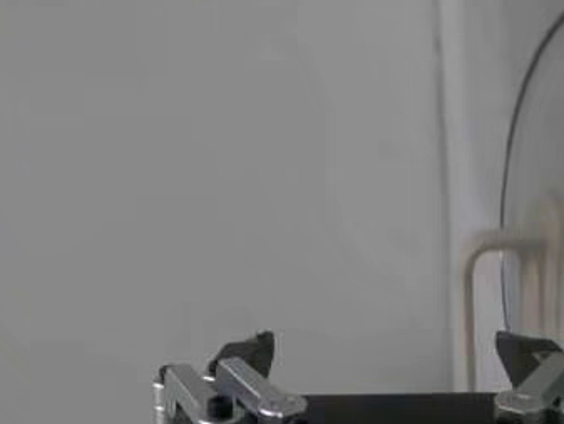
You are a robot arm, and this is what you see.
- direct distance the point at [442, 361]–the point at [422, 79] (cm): 32
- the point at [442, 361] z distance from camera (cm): 62
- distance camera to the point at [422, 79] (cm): 58
